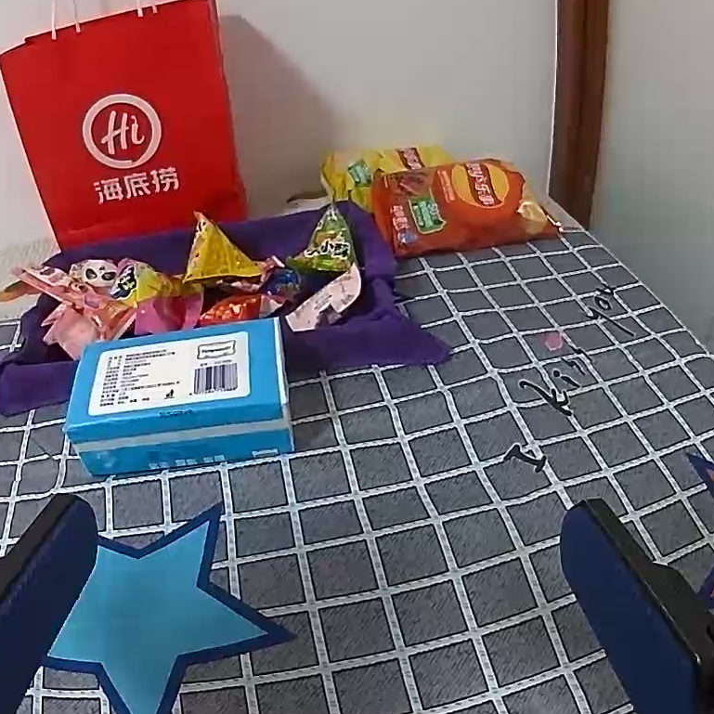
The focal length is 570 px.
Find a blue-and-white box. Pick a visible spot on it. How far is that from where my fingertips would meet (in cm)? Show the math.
Where the fingertips would meet: pixel (335, 498), depth ~ 12.9 cm
Blue-and-white box: pixel (191, 397), depth ~ 36.9 cm
Ahead = object depth - fingertip depth = 36.9 - 12.9 = 24.0 cm
Right of the fingertips ~ -9.3 cm
Down from the fingertips ~ 0.1 cm
Distance = sqrt(ahead**2 + right**2 + down**2) = sqrt(24.0**2 + (-9.3)**2 + 0.1**2) = 25.7 cm
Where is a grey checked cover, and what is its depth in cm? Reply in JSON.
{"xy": [439, 674], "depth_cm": 26.8}
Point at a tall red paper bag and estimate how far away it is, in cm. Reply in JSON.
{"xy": [120, 104], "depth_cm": 52.0}
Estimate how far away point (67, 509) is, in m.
0.099
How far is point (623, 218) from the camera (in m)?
0.719
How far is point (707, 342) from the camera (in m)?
0.591
